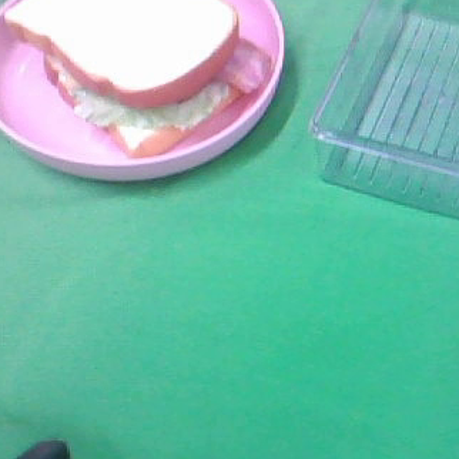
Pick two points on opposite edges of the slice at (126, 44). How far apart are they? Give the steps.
Physical span ≈ 13.1 cm
Edge pixels: (34, 44), (235, 44)
Span in pixels = 235 − 34 = 201 px
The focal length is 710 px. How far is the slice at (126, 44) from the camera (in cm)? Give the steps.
Depth = focal length × physical span / span in pixels = 710 × 13.1 / 201 = 46.3 cm
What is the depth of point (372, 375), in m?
0.381
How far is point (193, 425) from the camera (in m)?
0.369
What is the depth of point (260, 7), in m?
0.502
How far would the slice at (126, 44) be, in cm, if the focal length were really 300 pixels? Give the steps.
Depth = focal length × physical span / span in pixels = 300 × 13.1 / 201 = 19.6 cm
